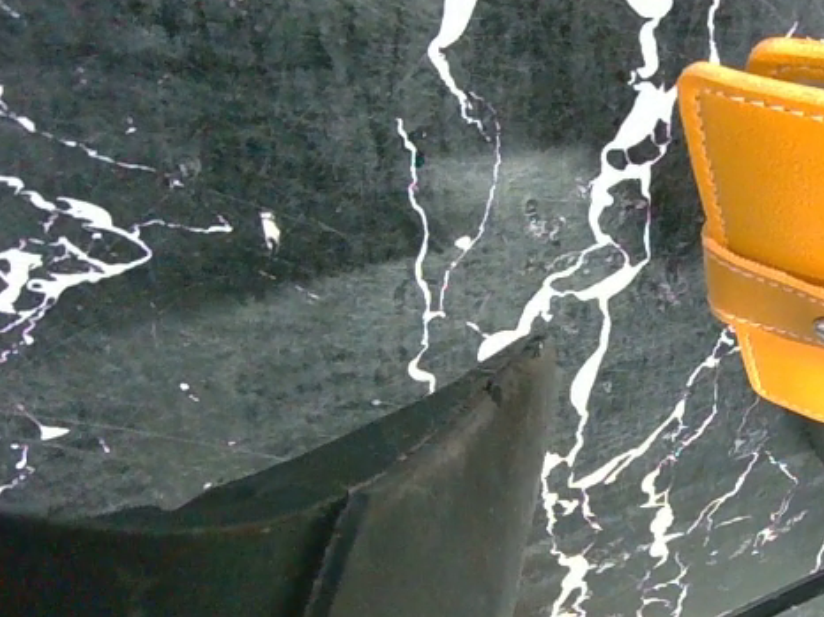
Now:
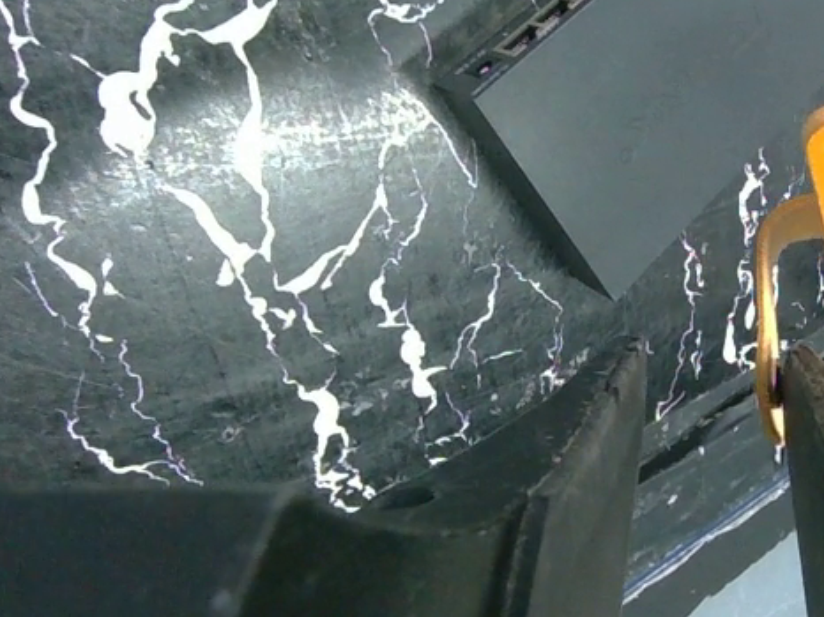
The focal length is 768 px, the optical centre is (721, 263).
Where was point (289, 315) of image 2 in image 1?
[572, 505]
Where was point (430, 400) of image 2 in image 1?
[661, 558]
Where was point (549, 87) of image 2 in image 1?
out of view
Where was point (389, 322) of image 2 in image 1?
[651, 504]
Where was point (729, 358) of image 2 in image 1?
out of view
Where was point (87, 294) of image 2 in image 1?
hidden
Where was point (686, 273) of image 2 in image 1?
out of view
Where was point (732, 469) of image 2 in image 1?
out of view
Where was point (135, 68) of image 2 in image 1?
[513, 328]
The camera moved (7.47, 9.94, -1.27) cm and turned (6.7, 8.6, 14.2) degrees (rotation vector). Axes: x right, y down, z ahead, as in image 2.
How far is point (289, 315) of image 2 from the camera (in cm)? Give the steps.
Match in image 1: (572, 505)
Lens distortion: small
Corrected for the turn = (572, 505) rotated by (-6.7, -8.6, -14.2) degrees = (521, 666)
Parallax in y = 666 - 315 = 351 px
Pixels from centre = 666 - 263 = 403 px
Depth = (focal length * move down - pixels from centre * move ahead) / parallax = (768 * 9.94 - 403 * (-1.27)) / 351 = (7633.92 - (-511.81)) / 351 = 8145.73 / 351 = 23.2 cm
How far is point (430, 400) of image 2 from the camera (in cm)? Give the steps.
Match in image 1: (661, 558)
Lens distortion: small
Corrected for the turn = (661, 558) rotated by (-6.7, -8.6, -14.2) degrees = (629, 693)
Parallax in y = 693 - 400 = 293 px
Pixels from centre = 693 - 263 = 430 px
Depth = (focal length * move down - pixels from centre * move ahead) / parallax = (768 * 9.94 - 430 * (-1.27)) / 293 = (7633.92 - (-546.1)) / 293 = 8180.02 / 293 = 27.9 cm
